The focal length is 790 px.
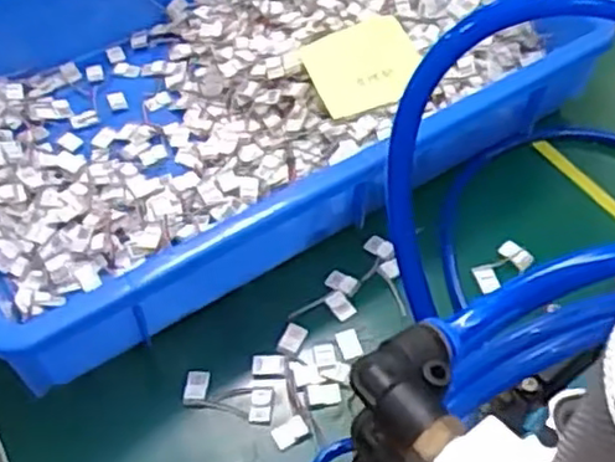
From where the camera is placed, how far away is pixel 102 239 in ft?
1.656

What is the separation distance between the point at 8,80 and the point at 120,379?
265 millimetres

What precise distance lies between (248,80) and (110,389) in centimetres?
23.7

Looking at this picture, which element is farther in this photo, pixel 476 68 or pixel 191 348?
pixel 476 68

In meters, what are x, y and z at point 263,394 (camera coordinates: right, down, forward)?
(-0.024, 0.090, 0.452)

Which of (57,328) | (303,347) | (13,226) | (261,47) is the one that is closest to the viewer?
(57,328)

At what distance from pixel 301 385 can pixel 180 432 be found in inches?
2.78

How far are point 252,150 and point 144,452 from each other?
8.18 inches

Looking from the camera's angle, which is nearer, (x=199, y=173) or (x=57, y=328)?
(x=57, y=328)

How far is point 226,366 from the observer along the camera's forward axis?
0.462 m

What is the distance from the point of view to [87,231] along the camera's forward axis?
509 mm

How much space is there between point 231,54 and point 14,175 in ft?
0.580

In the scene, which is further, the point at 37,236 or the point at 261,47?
the point at 261,47

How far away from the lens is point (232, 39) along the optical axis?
602 mm

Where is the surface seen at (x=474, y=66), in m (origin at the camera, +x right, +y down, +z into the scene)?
(0.117, -0.115, 0.544)

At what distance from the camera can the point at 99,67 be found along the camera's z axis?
2.002 feet

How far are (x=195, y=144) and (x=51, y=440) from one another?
0.712 feet

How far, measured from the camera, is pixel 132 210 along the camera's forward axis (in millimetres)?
523

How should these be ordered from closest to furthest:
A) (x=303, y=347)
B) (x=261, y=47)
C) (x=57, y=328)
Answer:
(x=57, y=328)
(x=303, y=347)
(x=261, y=47)

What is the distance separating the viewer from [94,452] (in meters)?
0.438

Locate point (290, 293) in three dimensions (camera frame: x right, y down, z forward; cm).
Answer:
(-1.0, 3.8, 49.2)

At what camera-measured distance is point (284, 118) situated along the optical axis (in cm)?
55.4

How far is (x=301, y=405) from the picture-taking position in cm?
45.2
